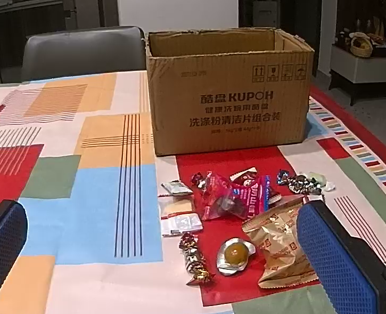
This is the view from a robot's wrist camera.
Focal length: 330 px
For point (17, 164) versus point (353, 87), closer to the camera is point (17, 164).
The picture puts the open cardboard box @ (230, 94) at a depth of 436mm.
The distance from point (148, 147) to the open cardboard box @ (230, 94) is 155mm.
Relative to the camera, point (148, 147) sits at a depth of 505mm.
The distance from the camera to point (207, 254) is 326mm.
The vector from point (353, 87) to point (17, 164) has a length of 2511mm.
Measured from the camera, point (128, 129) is 556mm away.
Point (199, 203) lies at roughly 394mm from the camera.
